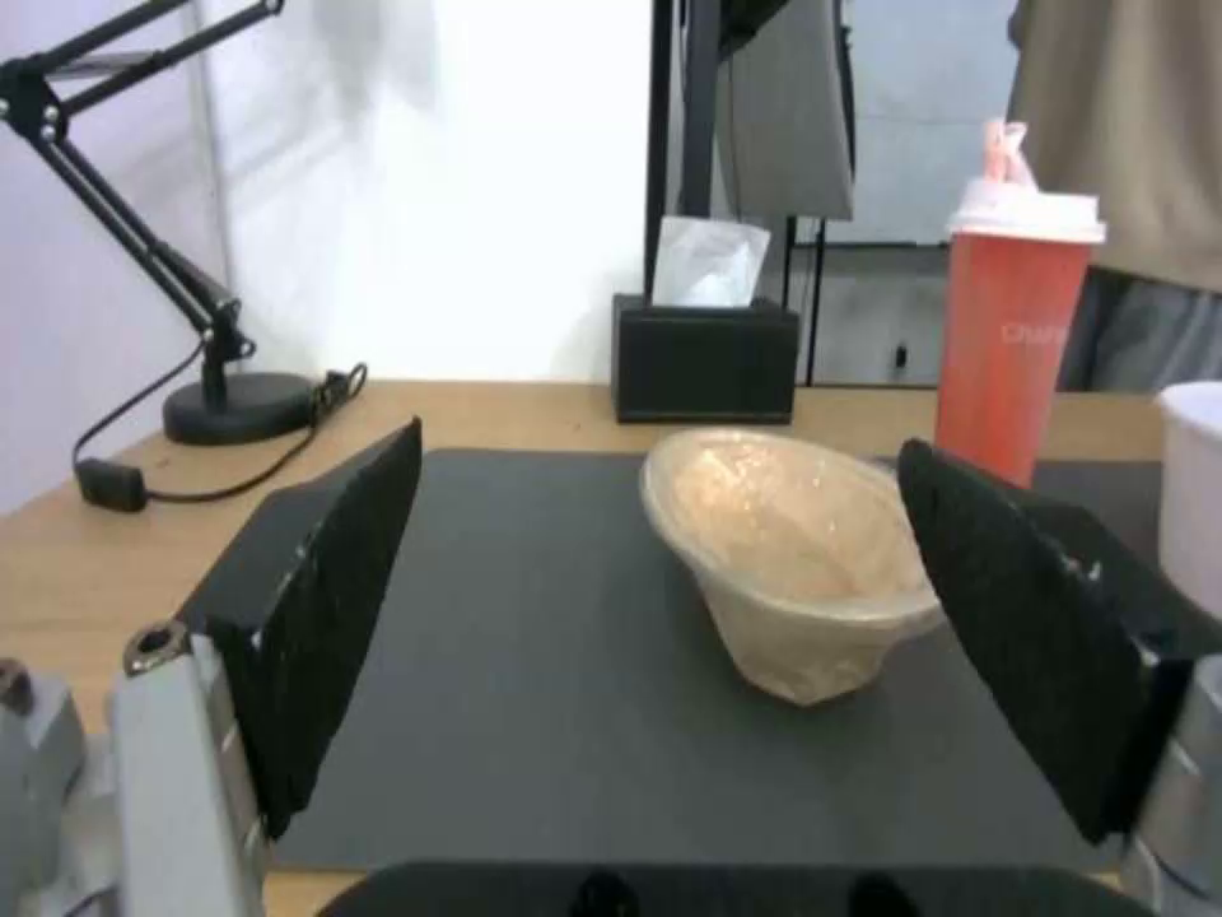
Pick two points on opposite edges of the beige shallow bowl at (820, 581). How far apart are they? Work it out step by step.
True span ~ 15.9 cm
Opposite edges: (730, 430), (875, 674)
Span in pixels = sqrt((875 - 730)**2 + (674 - 430)**2) = 284 px
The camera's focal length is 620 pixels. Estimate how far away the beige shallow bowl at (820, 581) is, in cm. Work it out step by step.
Depth = focal length * true span / span in pixels = 620 * 15.9 / 284 = 34.7 cm
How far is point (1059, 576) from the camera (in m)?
0.083
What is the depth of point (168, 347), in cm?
76.3
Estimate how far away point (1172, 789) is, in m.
0.070
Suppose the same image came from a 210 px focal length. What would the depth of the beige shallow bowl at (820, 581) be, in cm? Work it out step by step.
Depth = focal length * true span / span in pixels = 210 * 15.9 / 284 = 11.8 cm
